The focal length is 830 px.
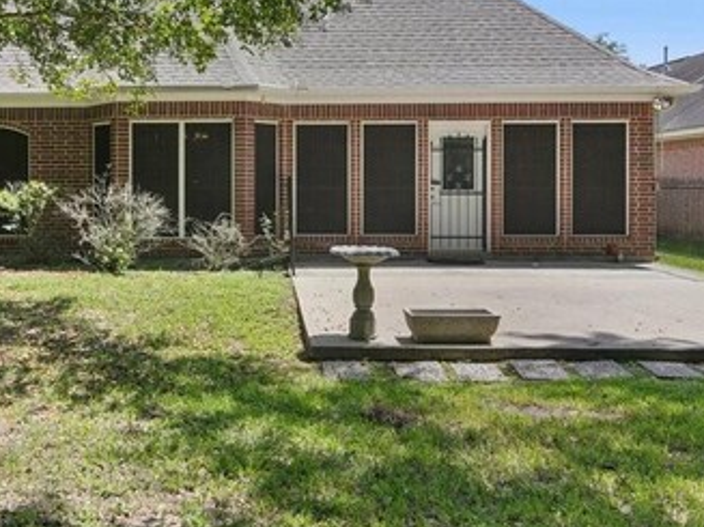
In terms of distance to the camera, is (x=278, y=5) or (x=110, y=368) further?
(x=278, y=5)

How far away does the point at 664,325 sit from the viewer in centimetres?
836

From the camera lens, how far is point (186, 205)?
13185 mm

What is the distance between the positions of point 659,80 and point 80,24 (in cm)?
944

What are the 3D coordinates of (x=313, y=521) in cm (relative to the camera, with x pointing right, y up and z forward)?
(-18, -111, 368)

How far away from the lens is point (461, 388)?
6.12m

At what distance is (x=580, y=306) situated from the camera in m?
9.41

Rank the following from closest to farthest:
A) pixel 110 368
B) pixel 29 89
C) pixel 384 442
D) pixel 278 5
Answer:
1. pixel 384 442
2. pixel 110 368
3. pixel 278 5
4. pixel 29 89

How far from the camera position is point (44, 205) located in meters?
12.7

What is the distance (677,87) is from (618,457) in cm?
1049

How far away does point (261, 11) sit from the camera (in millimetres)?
7545

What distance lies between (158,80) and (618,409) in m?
9.24

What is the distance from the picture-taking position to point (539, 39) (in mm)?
14820

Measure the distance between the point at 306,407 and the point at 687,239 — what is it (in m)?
16.3

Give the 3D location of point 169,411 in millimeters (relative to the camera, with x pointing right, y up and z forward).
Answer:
(-1164, -942, 5225)

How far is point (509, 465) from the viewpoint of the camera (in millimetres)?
4543

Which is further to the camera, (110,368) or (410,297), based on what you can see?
(410,297)

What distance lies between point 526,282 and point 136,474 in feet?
26.2

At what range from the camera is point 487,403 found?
227 inches

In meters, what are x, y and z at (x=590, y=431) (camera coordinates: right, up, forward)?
(1.36, -0.97, 5.21)

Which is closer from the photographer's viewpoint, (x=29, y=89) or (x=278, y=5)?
(x=278, y=5)

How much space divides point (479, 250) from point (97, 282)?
21.6ft

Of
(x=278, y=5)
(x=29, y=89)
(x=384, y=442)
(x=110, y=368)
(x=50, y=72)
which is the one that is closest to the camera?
(x=384, y=442)
